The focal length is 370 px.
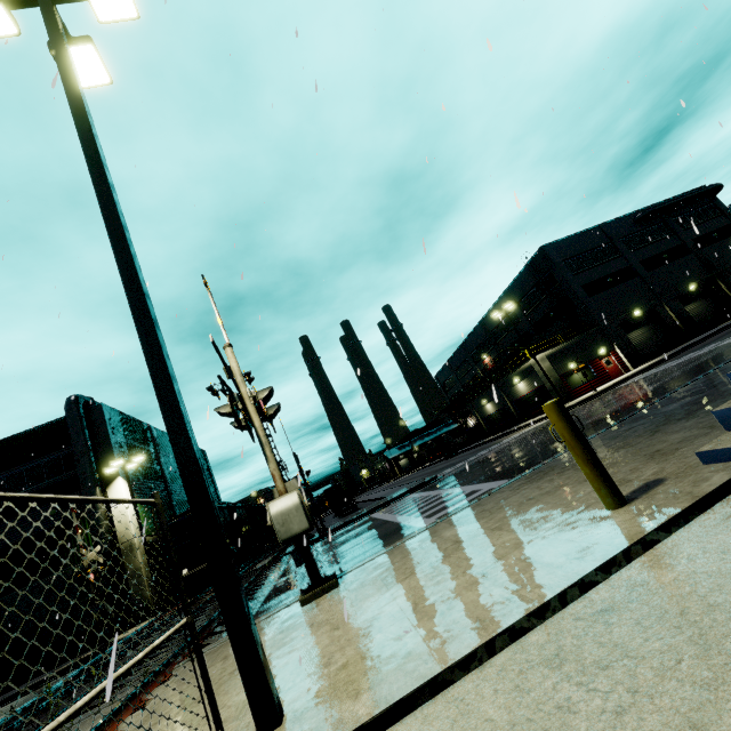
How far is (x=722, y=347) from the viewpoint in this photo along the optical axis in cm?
1700

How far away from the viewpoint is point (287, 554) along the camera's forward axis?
20.8 meters

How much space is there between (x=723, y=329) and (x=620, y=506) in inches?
1467

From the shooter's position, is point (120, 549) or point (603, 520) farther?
point (120, 549)

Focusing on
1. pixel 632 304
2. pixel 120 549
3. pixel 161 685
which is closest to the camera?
pixel 161 685

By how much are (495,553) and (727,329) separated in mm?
37328

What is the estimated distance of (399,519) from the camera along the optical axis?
13539 mm

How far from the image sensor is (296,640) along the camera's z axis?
455cm

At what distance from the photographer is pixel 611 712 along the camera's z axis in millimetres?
1666

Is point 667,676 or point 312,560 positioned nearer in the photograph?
point 667,676

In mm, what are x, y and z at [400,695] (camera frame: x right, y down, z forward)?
(227, 2152, 2387)

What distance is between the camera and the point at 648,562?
2.68 meters

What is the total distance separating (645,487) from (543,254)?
130 ft

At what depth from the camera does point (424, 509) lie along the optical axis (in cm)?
1263

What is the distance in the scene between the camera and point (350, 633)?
3.89 meters

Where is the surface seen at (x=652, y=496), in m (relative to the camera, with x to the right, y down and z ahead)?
(2.77, 1.26, 3.53)

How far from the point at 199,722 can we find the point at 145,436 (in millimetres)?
34522

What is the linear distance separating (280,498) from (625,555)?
5297 mm

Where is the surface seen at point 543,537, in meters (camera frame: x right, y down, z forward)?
(1.88, 1.82, 3.88)

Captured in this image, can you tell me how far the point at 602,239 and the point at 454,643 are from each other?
154 feet

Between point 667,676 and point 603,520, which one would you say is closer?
point 667,676

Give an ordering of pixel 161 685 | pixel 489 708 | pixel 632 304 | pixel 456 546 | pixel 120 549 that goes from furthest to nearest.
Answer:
pixel 632 304, pixel 120 549, pixel 161 685, pixel 456 546, pixel 489 708

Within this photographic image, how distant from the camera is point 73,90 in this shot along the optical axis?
4.84 meters
